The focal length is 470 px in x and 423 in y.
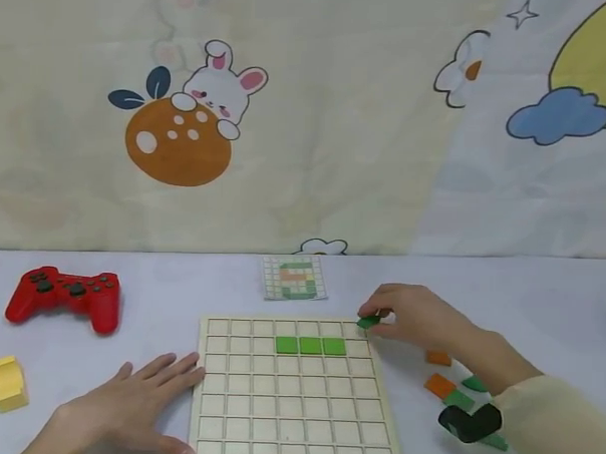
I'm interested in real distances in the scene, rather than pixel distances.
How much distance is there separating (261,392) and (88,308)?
0.245 metres

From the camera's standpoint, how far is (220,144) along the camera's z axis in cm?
56.0

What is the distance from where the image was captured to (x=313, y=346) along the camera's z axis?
0.591 meters

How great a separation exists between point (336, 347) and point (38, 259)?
458 millimetres

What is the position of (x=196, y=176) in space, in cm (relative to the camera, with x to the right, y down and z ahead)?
(-13.6, -7.3, 58.7)

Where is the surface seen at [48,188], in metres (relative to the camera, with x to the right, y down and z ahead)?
(-0.347, -0.061, 0.598)

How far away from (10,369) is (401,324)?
453mm

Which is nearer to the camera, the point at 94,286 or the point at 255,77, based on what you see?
the point at 255,77

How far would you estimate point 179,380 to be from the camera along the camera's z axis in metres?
0.502

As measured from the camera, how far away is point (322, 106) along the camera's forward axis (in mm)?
530

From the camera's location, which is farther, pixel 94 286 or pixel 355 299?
pixel 355 299

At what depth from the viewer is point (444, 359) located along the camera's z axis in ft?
1.949

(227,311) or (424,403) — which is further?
(227,311)

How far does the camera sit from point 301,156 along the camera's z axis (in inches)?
22.78

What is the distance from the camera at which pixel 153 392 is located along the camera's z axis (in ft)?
1.511

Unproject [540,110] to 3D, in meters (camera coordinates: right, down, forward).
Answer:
(0.259, -0.144, 0.589)

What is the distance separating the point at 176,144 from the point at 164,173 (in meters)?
0.047

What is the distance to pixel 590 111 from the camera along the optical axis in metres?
0.598

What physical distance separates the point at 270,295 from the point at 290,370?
0.130m

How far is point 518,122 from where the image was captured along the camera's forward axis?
59.7cm

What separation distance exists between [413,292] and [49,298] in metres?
0.444
